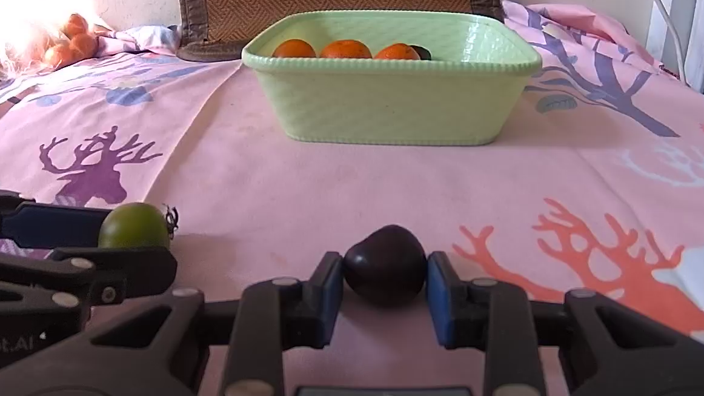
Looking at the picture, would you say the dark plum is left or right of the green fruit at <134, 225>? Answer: Right.
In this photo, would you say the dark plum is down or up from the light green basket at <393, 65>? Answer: Down.
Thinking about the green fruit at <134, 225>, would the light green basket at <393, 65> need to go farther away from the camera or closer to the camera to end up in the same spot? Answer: Closer.
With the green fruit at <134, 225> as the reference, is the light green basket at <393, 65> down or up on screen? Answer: Up.
